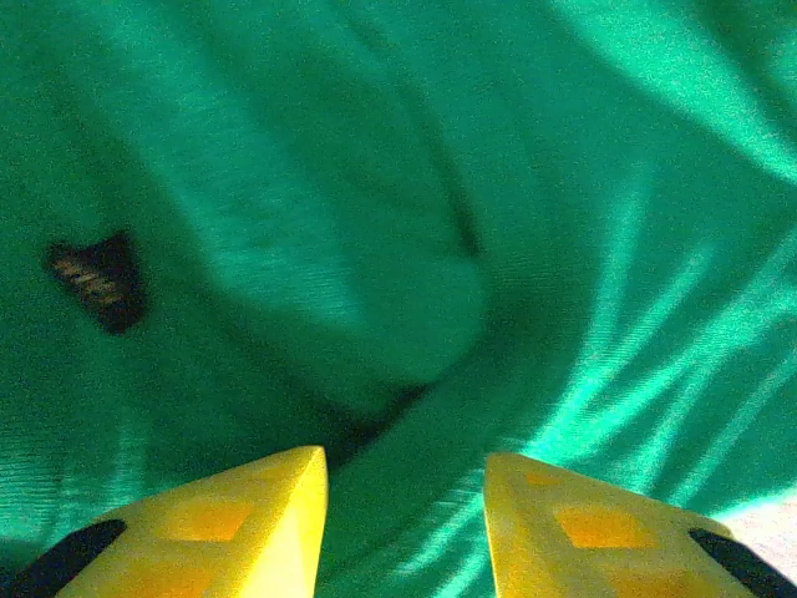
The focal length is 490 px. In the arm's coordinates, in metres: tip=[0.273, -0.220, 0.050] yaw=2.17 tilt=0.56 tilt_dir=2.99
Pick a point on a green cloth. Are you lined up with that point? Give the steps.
Green cloth: at (452, 231)
Where the gripper would land: (373, 444)
Error right in the picture ≈ 0.018 m
Error up in the picture ≈ 0.048 m
Picture right, in the arm's axes = (cos(yaw), sin(yaw)) = (cos(2.17), sin(2.17)) = (-0.564, 0.826)
Picture up, in the arm's axes = (-sin(yaw), cos(yaw)) = (-0.826, -0.564)
Move = error right × picture right + error up × picture up = 0.018 × (-0.564, 0.826) + 0.048 × (-0.826, -0.564) = (-0.050, -0.012) m
New position = tip + move = (0.273, -0.220) + (-0.050, -0.012) = (0.223, -0.232) m
Length of the move = √((-0.050)² + (-0.012)²) = 0.051 m
Lined up (within 0.02 m)? 0.051 ≥ 0.02, so no
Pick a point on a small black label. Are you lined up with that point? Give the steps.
Small black label: at (97, 273)
Where the gripper would land: (373, 444)
Error right in the picture ≈ -0.053 m
Error up in the picture ≈ 0.039 m
Picture right, in the arm's axes = (cos(yaw), sin(yaw)) = (cos(2.17), sin(2.17)) = (-0.564, 0.826)
Picture up, in the arm's axes = (-sin(yaw), cos(yaw)) = (-0.826, -0.564)
Move = error right × picture right + error up × picture up = -0.053 × (-0.564, 0.826) + 0.039 × (-0.826, -0.564) = (-0.002, -0.066) m
New position = tip + move = (0.273, -0.220) + (-0.002, -0.066) = (0.271, -0.286) m
Length of the move = √((-0.002)² + (-0.066)²) = 0.066 m
Lined up (within 0.02 m)? 0.066 ≥ 0.02, so no
